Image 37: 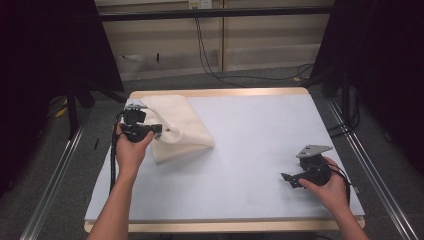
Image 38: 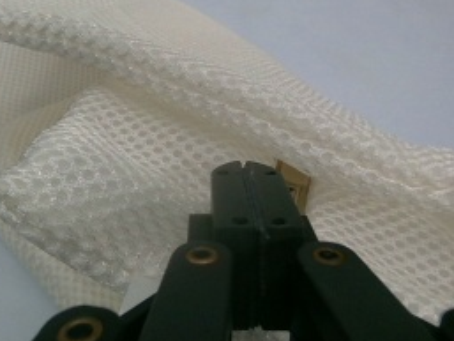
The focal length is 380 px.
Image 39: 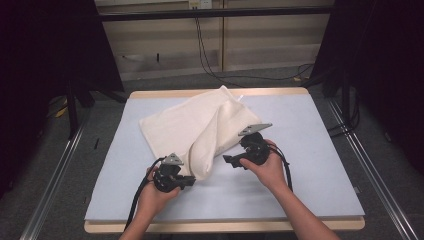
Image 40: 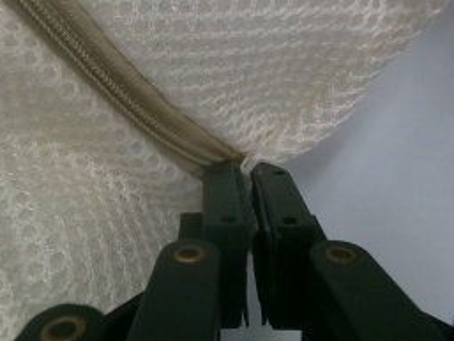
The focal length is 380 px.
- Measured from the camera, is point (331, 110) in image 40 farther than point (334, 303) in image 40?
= yes
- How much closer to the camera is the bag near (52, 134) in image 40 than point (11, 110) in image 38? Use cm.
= 11.4
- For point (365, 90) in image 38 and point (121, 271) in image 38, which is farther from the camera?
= point (365, 90) in image 38
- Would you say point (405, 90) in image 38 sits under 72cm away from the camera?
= yes
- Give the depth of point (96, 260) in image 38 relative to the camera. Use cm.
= 11.7
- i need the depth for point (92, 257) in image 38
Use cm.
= 11.7
